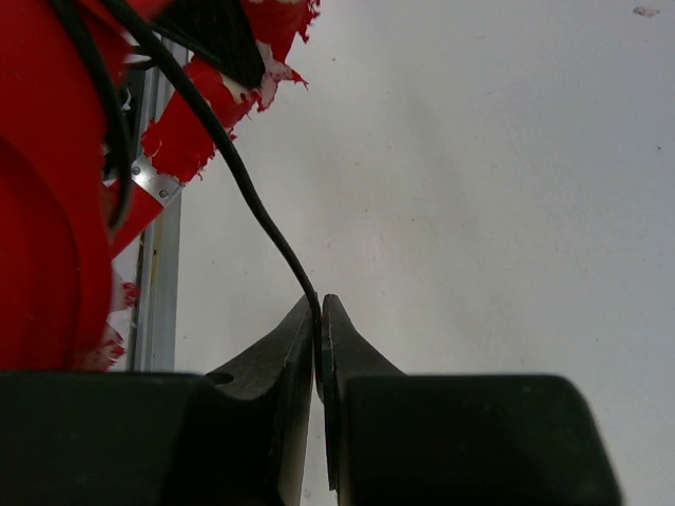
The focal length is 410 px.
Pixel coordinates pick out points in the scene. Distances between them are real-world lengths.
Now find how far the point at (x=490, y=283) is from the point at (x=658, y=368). ~0.146m
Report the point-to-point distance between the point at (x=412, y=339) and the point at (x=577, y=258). ~0.178m
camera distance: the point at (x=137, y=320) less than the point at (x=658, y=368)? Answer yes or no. no
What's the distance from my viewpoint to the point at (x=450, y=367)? ~0.348m
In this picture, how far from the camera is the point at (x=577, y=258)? ~0.389m
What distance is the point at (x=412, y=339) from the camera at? ~0.362m
